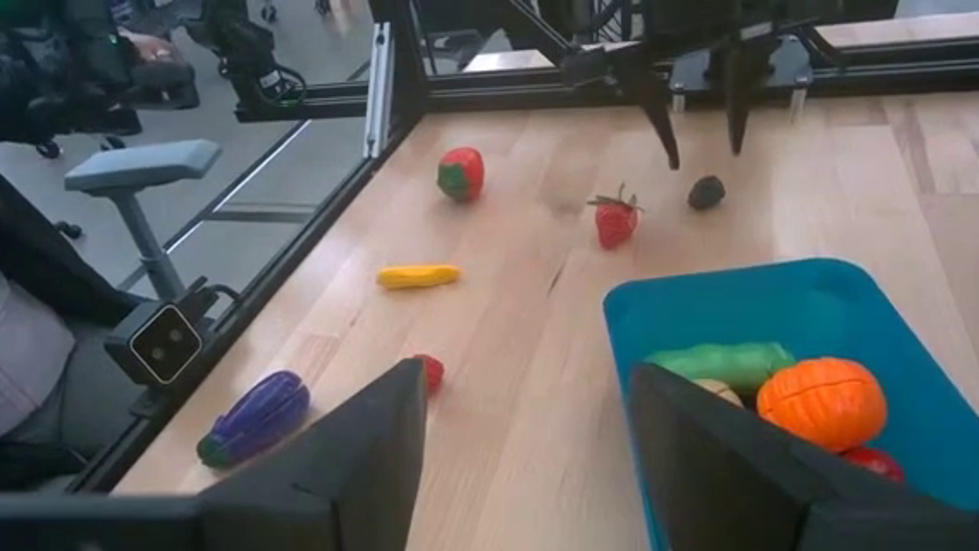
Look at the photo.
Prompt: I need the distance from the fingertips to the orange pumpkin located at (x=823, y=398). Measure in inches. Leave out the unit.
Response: 8.2

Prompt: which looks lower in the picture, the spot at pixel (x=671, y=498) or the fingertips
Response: the spot at pixel (x=671, y=498)

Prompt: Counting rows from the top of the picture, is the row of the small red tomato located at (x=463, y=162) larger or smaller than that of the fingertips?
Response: smaller

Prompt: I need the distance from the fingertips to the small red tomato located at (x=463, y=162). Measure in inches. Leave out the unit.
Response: 16.7

